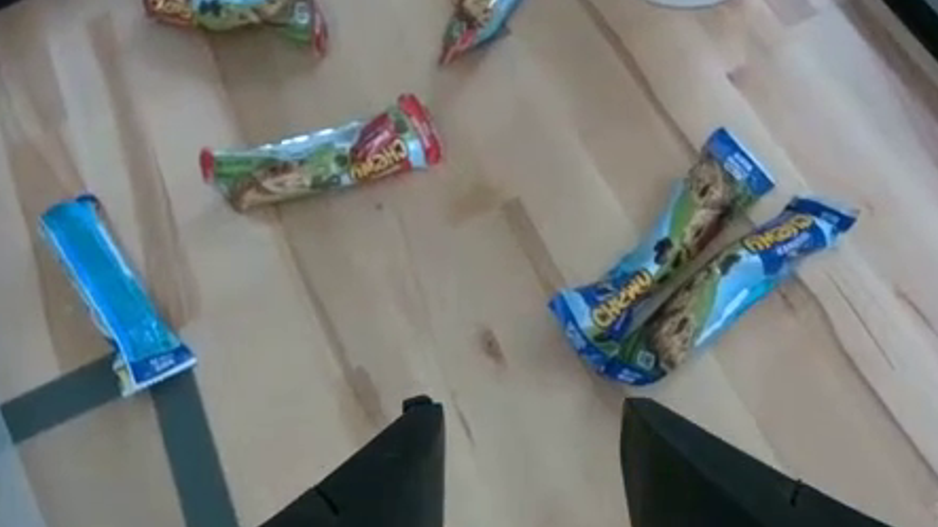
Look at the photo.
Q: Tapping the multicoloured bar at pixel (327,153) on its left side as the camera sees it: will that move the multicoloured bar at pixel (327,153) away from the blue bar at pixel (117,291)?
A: yes
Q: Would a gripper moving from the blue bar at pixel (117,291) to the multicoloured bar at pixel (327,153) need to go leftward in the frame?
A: no
